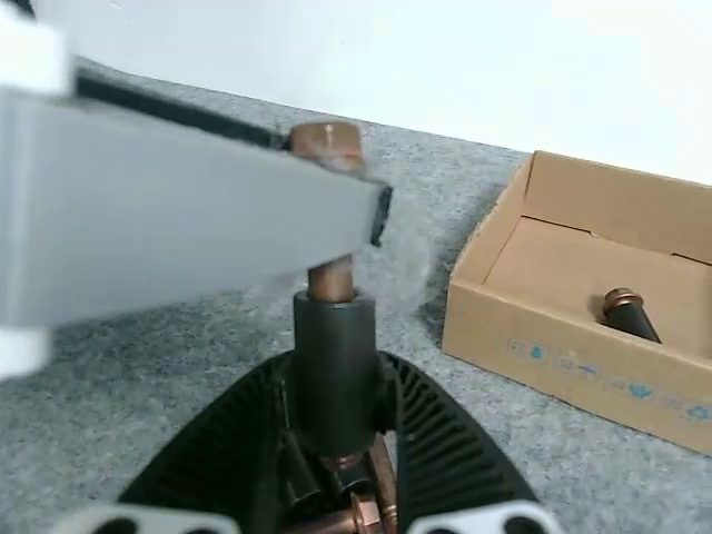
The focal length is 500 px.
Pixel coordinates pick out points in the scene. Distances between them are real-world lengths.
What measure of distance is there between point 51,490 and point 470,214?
28.9 centimetres

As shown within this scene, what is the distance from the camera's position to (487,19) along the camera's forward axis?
0.40 metres

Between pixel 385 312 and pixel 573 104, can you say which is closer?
pixel 385 312

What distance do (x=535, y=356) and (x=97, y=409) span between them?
205 millimetres

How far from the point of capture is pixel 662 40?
355mm

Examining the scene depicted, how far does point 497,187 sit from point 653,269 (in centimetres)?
12.9

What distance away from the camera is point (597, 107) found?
1.307ft

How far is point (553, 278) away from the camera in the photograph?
30.5 centimetres

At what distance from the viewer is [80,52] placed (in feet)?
2.01

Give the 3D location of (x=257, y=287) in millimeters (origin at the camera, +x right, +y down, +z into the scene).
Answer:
(-67, 12, 300)

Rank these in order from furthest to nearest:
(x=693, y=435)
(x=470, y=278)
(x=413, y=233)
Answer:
(x=413, y=233), (x=470, y=278), (x=693, y=435)

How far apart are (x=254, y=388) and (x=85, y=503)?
0.485 feet

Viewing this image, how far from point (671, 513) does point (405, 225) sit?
221mm

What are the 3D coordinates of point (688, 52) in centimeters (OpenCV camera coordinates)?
(22.5, -15.1, 35.2)

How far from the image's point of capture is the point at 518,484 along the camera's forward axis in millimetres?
83

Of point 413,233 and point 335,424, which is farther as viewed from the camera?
point 413,233

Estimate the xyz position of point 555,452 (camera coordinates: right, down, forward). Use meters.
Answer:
(0.081, 0.080, 0.219)

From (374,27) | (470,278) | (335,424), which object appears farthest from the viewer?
(374,27)

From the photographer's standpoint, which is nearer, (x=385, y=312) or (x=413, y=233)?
(x=385, y=312)

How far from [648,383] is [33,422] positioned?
27.1 cm

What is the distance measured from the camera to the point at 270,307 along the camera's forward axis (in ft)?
0.94

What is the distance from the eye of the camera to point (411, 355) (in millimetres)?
260

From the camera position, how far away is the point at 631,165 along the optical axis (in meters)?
0.41
